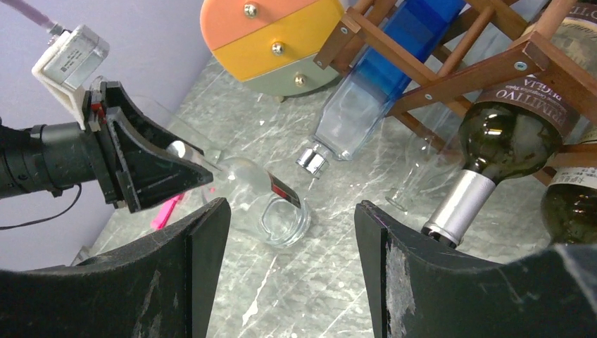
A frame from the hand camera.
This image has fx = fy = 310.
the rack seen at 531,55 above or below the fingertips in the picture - Above
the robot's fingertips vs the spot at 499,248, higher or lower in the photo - Higher
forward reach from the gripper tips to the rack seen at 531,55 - 9.3 centimetres
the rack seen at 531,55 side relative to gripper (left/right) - Right
